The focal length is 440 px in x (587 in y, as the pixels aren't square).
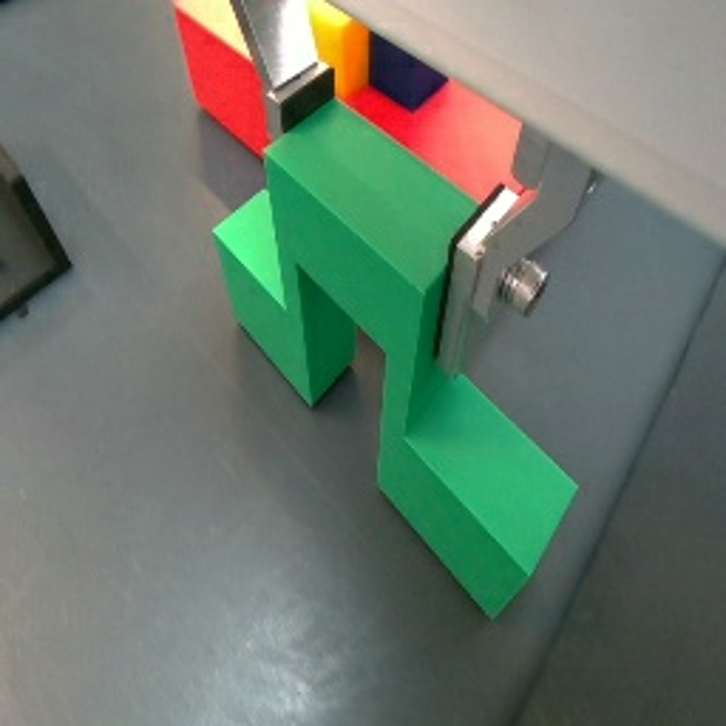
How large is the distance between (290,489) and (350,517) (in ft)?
0.092

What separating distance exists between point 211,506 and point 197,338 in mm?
71

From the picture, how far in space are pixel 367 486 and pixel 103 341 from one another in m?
0.148

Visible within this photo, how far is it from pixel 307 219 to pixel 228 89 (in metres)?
0.180

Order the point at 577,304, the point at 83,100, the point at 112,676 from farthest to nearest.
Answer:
the point at 83,100, the point at 577,304, the point at 112,676

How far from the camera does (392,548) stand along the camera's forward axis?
0.184m

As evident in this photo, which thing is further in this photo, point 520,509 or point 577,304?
point 577,304

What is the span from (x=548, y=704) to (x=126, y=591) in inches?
6.32

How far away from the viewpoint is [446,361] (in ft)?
0.434

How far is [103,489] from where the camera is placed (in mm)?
194

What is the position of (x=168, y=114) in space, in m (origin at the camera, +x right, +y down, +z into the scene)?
(-0.133, -0.133, 0.313)

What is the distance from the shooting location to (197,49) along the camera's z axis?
279 mm

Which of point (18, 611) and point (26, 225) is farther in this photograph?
point (26, 225)

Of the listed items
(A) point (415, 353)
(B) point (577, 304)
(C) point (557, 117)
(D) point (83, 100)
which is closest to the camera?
(C) point (557, 117)

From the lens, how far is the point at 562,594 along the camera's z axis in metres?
0.177

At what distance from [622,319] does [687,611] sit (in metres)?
0.130

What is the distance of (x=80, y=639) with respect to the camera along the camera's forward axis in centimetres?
16.8

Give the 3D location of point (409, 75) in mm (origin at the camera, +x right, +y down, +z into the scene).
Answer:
(27, -105, 214)

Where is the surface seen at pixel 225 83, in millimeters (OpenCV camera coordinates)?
(-80, -130, 273)

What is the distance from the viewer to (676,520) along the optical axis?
163 mm

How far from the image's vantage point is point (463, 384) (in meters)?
0.166

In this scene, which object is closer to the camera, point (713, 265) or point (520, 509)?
point (520, 509)

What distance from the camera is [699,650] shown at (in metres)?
0.132
